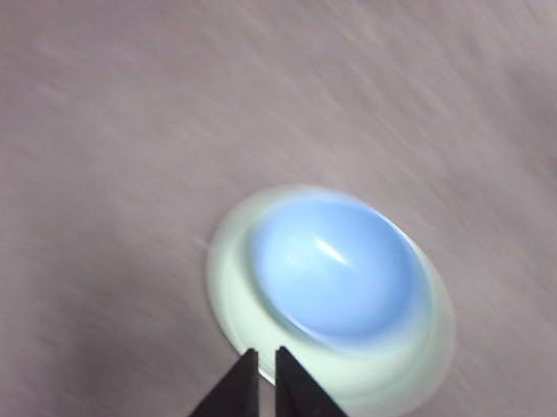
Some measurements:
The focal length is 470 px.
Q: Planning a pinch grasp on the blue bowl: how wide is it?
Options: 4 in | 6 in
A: 6 in
